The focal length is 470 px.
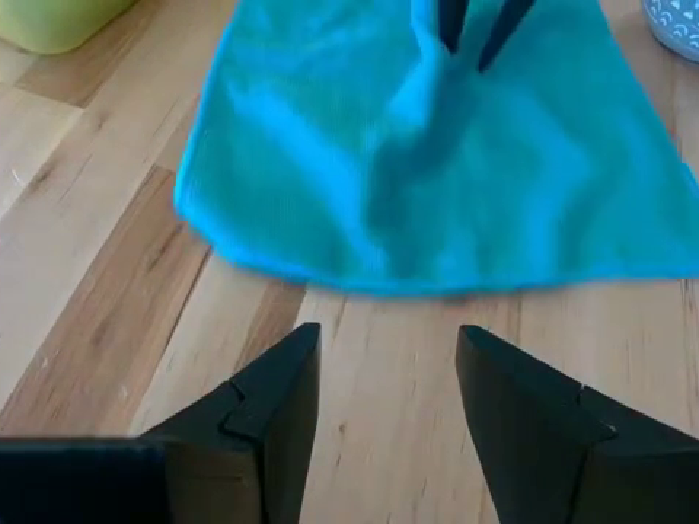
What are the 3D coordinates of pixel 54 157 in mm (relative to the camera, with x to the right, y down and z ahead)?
(-133, -47, 213)

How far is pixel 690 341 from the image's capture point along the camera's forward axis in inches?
8.49

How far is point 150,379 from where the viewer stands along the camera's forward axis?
17.6cm

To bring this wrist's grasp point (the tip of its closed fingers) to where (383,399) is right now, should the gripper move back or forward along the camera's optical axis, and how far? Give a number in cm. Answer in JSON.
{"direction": "forward", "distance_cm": 7.5}

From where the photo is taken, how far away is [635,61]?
30.3 centimetres

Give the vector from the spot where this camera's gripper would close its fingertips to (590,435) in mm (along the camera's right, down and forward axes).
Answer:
(20, 2, -50)

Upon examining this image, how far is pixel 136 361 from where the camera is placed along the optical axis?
178 millimetres

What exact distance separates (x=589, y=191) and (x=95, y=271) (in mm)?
238

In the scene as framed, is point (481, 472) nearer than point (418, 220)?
Yes

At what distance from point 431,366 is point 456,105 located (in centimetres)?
14.6

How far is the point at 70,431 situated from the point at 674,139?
33.9cm

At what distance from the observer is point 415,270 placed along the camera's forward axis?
211 mm

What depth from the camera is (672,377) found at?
0.675ft

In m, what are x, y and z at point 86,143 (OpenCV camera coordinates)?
(-0.122, -0.055, 0.219)

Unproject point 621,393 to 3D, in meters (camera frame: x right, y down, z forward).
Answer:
(0.117, 0.057, 0.199)

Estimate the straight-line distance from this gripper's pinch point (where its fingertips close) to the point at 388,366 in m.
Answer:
0.085

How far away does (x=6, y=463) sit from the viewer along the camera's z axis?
0.034 metres

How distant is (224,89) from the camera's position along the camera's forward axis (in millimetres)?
241

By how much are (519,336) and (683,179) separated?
14.6 cm

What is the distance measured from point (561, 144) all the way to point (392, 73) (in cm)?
10.0

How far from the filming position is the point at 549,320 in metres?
0.210

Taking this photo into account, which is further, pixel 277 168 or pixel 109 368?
pixel 277 168

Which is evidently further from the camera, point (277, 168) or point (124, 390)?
point (277, 168)

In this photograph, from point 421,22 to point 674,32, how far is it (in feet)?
0.546

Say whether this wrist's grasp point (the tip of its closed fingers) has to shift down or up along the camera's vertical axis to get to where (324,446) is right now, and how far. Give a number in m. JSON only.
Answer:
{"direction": "down", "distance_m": 0.048}
